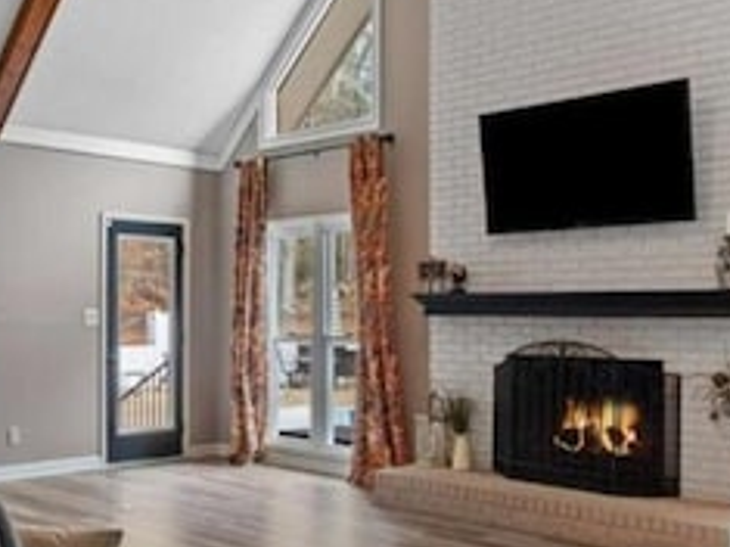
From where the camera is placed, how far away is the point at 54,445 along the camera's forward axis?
8.03m

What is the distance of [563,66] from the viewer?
22.2ft

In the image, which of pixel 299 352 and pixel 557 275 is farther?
pixel 299 352

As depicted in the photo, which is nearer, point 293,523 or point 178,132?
point 293,523

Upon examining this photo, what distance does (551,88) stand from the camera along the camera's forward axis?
268 inches

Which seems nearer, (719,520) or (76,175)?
(719,520)

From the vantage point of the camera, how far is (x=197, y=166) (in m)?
9.19

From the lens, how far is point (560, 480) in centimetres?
651

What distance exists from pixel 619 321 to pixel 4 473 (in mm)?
4852

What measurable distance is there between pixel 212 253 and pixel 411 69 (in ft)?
9.06

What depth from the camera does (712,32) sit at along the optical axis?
613 cm

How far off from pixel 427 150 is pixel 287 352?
91.4 inches

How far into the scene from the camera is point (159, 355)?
8930 millimetres

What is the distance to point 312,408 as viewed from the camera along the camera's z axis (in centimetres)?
850

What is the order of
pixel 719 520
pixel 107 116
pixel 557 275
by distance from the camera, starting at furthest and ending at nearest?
pixel 107 116 → pixel 557 275 → pixel 719 520

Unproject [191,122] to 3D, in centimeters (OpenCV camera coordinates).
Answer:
(-159, -135, 879)

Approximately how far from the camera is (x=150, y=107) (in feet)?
27.5

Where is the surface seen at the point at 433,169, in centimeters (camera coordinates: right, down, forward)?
(48, -76, 746)

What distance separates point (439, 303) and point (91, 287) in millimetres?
3205

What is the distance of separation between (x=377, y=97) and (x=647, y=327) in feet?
9.34

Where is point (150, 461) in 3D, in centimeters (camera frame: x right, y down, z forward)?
(-194, 170, 862)

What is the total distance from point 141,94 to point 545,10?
3.37m

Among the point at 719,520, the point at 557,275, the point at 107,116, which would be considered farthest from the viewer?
the point at 107,116
